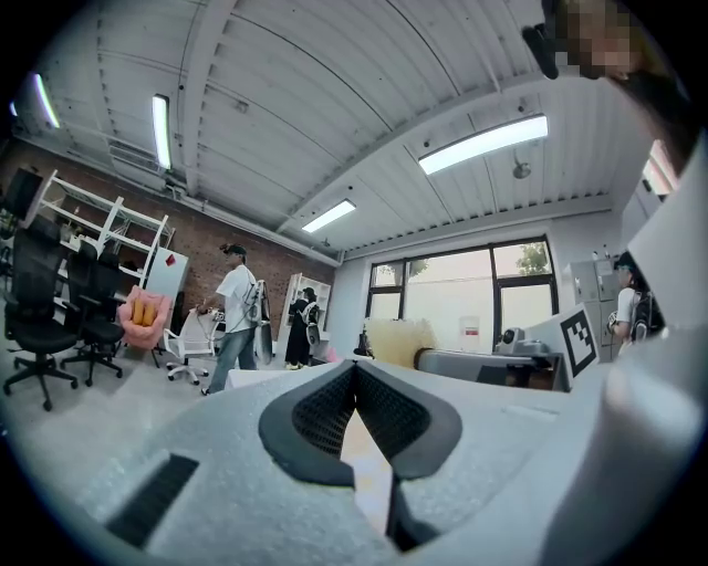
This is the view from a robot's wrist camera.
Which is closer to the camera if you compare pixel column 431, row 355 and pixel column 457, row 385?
pixel column 457, row 385

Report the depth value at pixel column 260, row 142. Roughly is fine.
5 ft

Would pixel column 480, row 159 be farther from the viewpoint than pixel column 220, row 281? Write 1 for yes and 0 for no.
0

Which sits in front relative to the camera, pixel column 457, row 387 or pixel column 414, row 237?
pixel column 457, row 387

